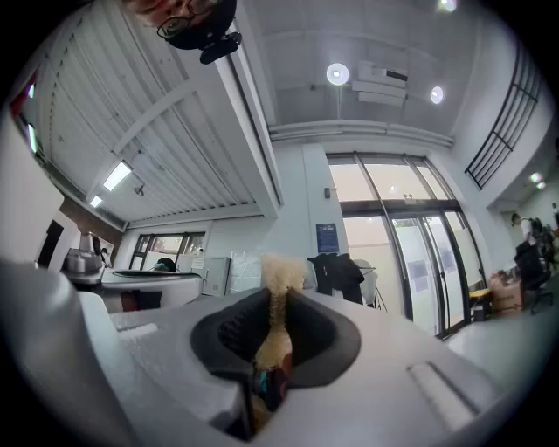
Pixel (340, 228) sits 1.9 meters from the camera.
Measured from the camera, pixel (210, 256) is 1.6 meters away.
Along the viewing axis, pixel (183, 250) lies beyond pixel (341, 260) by 1.3 meters.
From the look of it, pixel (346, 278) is 1.1 meters from the camera.
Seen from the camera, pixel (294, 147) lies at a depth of 3.4 meters.
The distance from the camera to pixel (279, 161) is 3.1 meters.
